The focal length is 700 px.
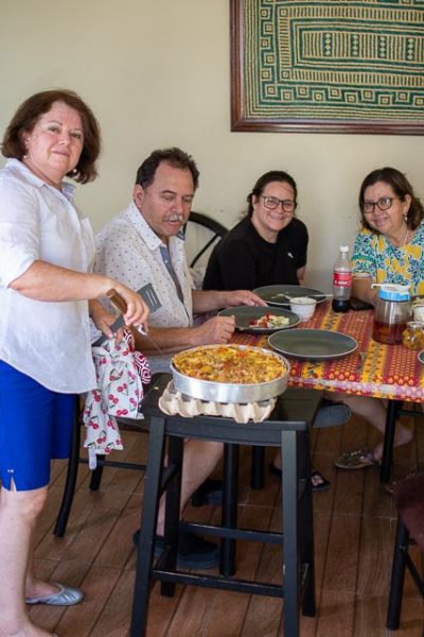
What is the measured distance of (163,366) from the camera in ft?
7.34

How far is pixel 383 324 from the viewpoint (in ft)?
6.76

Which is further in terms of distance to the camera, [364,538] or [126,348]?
[364,538]

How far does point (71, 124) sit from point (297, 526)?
112 cm

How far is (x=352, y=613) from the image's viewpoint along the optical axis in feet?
6.51

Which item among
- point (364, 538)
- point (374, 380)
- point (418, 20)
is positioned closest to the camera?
point (374, 380)

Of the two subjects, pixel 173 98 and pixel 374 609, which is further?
pixel 173 98

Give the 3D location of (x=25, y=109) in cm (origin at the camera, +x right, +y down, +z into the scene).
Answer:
(-46, -51, 174)

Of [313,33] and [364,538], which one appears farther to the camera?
[313,33]

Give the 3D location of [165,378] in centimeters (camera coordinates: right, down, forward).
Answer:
(-12, 16, 186)

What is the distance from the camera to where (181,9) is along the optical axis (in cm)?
331

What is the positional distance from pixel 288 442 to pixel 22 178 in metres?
0.88

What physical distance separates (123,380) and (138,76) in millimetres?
2009

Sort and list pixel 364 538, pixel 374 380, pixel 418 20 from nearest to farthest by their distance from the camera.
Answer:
pixel 374 380
pixel 364 538
pixel 418 20

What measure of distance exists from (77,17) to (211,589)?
269 centimetres

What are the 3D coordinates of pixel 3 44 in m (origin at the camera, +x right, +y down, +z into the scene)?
(-1.04, -1.36, 3.50)

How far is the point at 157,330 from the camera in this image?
7.19 feet

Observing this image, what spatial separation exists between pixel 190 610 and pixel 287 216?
1514 mm

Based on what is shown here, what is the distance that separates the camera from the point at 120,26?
3.38 meters

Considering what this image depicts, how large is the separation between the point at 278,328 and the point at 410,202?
1.01 meters

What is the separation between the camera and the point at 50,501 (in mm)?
2551

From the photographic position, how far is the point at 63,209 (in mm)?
1739

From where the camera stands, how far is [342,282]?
243cm
